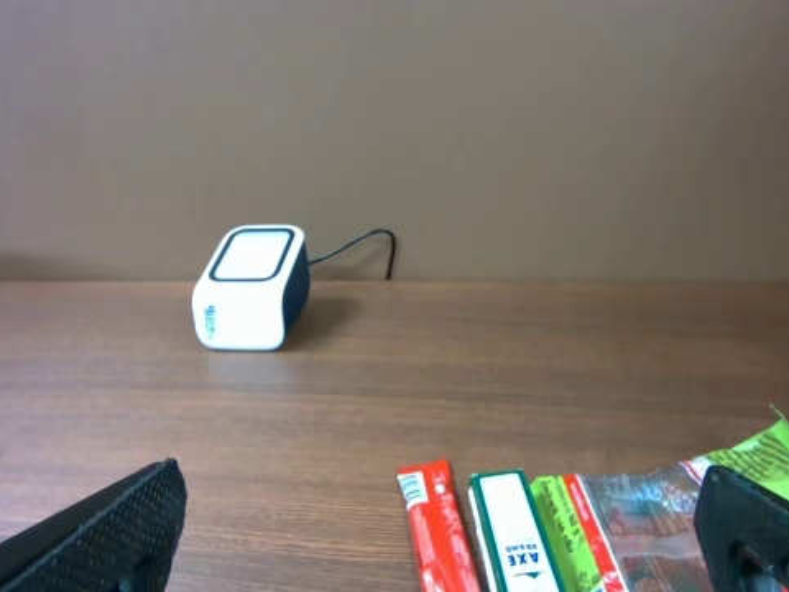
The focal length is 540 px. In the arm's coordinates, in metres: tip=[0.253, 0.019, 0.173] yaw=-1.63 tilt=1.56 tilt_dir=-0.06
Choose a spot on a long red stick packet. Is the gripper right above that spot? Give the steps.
Long red stick packet: pixel (424, 479)
Where the gripper would land: below the picture
Offset right in the picture ~ -0.018 m
Offset up in the picture ~ 0.186 m
Picture right, in the arm's axes = (cos(yaw), sin(yaw)) = (cos(-1.63), sin(-1.63)) = (-0.059, -0.998)
Picture up, in the arm's axes = (-sin(yaw), cos(yaw)) = (0.998, -0.059)
Move = offset right * picture right + offset up * picture up = -0.018 * (-0.059, -0.998) + 0.186 * (0.998, -0.059) = (0.187, 0.007) m
New position = tip + move = (0.253, 0.019) + (0.187, 0.007) = (0.440, 0.026) m
Length of the move = sqrt(0.187**2 + 0.007**2) = 0.187 m
Lined up (within 0.02 m)? 0.187 >= 0.02, so no
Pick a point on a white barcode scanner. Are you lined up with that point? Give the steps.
White barcode scanner: pixel (253, 285)
Where the gripper would land: below the picture
Offset right in the picture ~ -0.180 m
Offset up in the picture ~ 0.379 m
Picture right, in the arm's axes = (cos(yaw), sin(yaw)) = (cos(-1.63), sin(-1.63)) = (-0.059, -0.998)
Picture up, in the arm's axes = (-sin(yaw), cos(yaw)) = (0.998, -0.059)
Move = offset right * picture right + offset up * picture up = -0.180 * (-0.059, -0.998) + 0.379 * (0.998, -0.059) = (0.389, 0.157) m
New position = tip + move = (0.253, 0.019) + (0.389, 0.157) = (0.642, 0.176) m
Length of the move = sqrt(0.389**2 + 0.157**2) = 0.419 m
Lined up (within 0.02 m)? 0.419 >= 0.02, so no
